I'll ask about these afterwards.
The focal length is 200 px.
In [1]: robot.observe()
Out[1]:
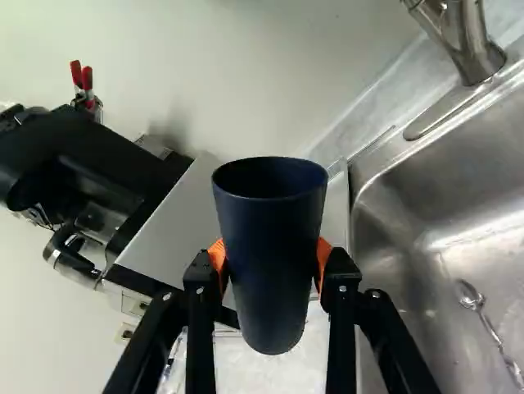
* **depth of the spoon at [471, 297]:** 32.5 cm
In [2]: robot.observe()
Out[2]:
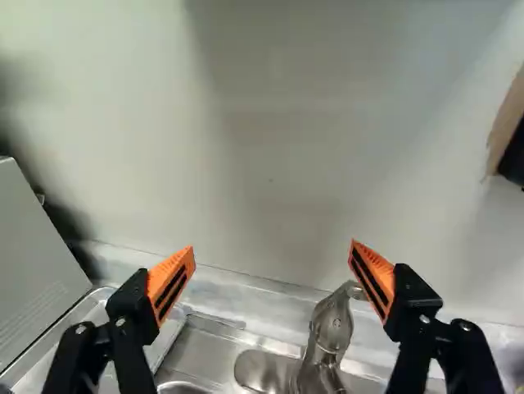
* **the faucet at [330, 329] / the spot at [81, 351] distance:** 21.2 cm
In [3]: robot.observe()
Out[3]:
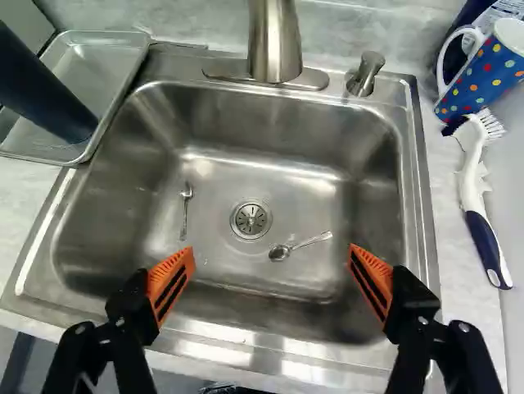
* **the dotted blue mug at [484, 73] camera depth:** 27.2 cm
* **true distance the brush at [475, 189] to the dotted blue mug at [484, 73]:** 17.1 cm
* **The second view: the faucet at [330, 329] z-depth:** 21.5 cm
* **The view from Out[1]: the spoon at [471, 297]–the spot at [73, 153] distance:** 79.2 cm
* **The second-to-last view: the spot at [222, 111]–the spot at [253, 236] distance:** 19.2 cm
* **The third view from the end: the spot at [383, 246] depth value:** 39.3 cm
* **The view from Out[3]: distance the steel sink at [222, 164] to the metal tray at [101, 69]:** 32.6 cm
